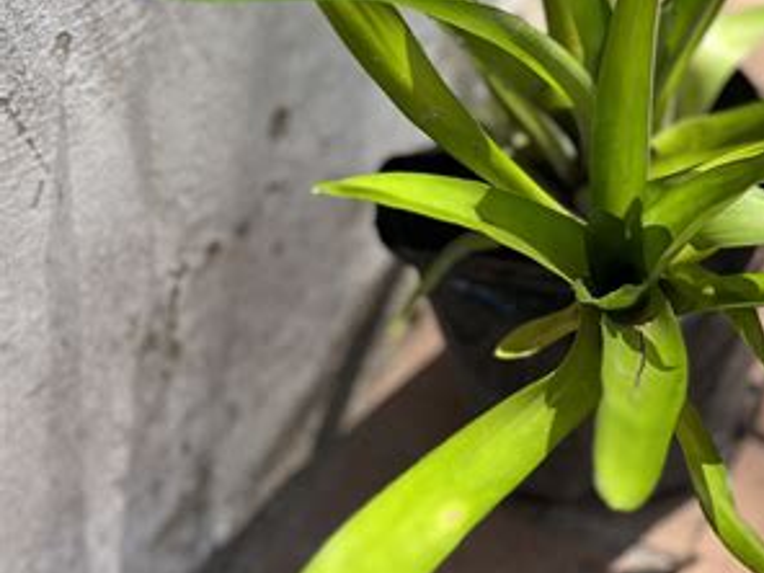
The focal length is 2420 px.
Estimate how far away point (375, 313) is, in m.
1.31
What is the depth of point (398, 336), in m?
1.30
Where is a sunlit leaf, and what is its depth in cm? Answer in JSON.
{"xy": [643, 3], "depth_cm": 94.9}
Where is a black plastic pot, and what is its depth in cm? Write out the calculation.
Location: (540, 292)
Edge pixels: (380, 236), (742, 427)
Size in pixels = √((742 - 380)² + (427 - 236)²) = 409 px
Physical size ≈ 18.7 cm
Depth = focal length × physical size / size in pixels = 2420 × 18.7 / 409 = 110.6 cm
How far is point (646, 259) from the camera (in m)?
0.98
